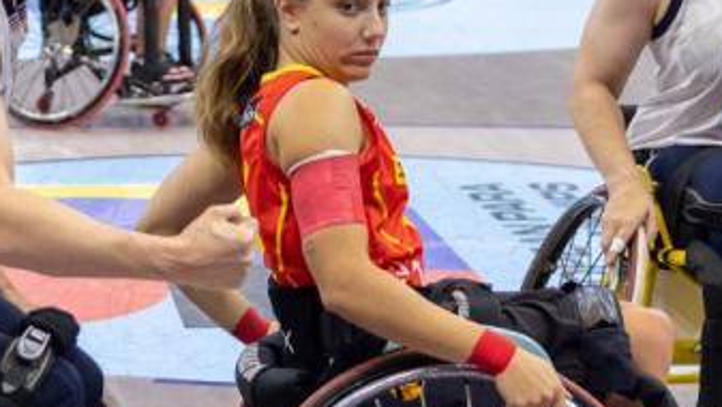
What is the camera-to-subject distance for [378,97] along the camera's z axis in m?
8.55

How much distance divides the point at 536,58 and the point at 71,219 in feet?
23.1

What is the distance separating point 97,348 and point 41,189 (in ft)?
5.85

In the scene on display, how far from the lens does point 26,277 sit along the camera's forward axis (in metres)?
5.70

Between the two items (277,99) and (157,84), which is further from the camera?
(157,84)

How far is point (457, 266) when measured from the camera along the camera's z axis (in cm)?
580

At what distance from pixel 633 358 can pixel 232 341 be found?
83.2 inches

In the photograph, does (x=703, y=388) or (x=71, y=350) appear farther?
(x=703, y=388)

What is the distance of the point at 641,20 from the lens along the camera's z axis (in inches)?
159

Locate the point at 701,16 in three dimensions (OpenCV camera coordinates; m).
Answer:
(0.62, -0.34, 4.00)

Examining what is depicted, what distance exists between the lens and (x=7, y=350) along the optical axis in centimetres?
289

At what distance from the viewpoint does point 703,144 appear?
13.2ft

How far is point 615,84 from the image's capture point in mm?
4041

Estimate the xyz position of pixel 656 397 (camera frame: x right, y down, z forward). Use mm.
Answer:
(413, 271, 3069)

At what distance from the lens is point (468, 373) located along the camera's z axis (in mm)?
2902

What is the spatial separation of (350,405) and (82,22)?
5019 mm

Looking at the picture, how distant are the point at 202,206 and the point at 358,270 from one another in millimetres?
464

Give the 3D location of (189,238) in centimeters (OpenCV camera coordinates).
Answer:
(-20, 4, 257)

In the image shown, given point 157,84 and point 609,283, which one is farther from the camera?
point 157,84

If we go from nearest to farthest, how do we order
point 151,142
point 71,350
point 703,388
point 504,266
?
point 71,350 < point 703,388 < point 504,266 < point 151,142

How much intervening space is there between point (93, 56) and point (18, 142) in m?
0.41

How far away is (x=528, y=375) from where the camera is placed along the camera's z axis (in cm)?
284

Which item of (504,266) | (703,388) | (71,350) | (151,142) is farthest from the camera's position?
(151,142)
